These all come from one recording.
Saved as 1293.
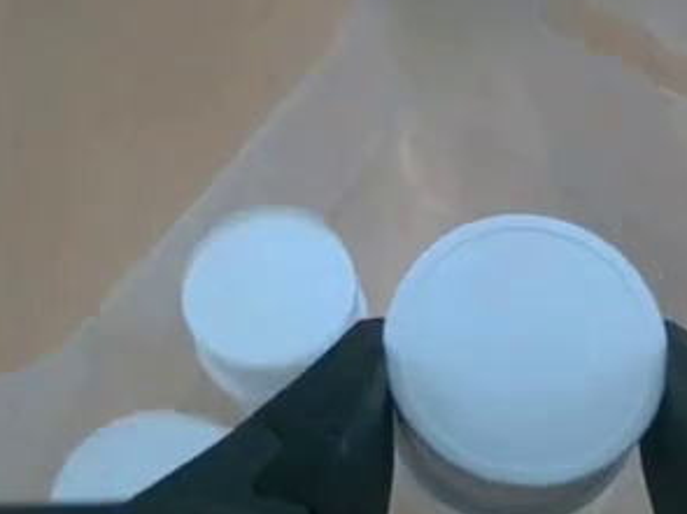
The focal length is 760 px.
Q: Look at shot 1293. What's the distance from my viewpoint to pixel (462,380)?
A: roughly 95 millimetres
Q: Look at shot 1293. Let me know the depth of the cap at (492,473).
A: roughly 90 millimetres
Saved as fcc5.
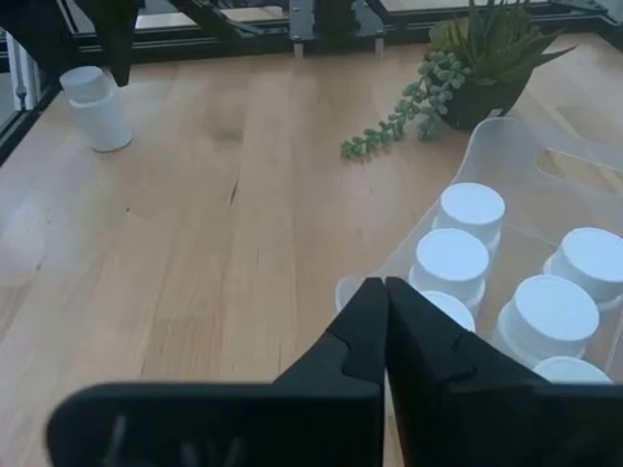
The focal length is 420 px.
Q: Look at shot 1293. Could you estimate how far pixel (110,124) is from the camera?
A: roughly 263 millimetres
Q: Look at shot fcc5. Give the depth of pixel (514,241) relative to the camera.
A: roughly 304 millimetres
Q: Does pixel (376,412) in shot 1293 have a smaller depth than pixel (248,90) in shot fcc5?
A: yes
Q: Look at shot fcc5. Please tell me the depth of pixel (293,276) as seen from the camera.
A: roughly 300 millimetres
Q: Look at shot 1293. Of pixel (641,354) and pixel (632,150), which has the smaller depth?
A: pixel (641,354)
